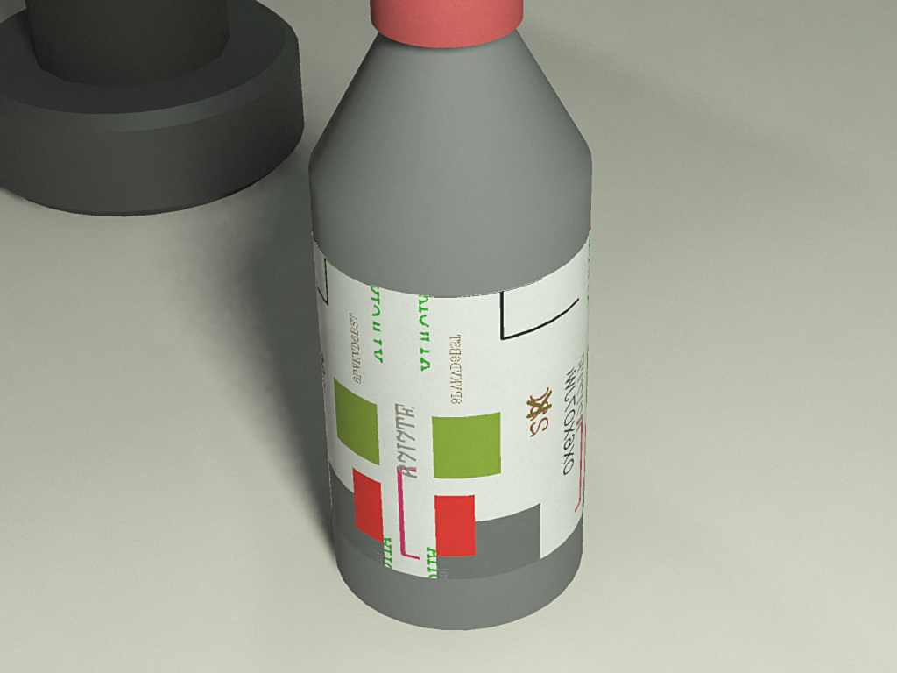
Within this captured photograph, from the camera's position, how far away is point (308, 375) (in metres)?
0.505

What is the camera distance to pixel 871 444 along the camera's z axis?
1.557ft

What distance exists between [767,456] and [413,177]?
151 millimetres

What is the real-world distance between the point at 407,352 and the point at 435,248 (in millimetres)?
26

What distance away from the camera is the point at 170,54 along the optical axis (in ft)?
1.880

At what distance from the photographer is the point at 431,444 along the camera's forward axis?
39.3 centimetres

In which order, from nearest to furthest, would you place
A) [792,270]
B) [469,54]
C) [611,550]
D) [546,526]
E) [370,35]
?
[469,54]
[546,526]
[611,550]
[792,270]
[370,35]

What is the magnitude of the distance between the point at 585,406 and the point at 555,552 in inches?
1.33

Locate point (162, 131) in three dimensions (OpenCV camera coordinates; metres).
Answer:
(-0.085, -0.061, 0.560)

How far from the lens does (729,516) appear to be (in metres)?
0.452

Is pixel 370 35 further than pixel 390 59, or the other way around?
pixel 370 35

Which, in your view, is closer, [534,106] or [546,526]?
[534,106]

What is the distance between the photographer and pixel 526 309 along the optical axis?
378 millimetres

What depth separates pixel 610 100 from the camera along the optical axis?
63.6cm

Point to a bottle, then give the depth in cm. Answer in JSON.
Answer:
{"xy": [453, 319], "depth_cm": 37.5}

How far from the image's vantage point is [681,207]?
0.576m

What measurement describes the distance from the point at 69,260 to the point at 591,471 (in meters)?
0.181

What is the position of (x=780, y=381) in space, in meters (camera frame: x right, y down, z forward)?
(0.088, 0.012, 0.498)
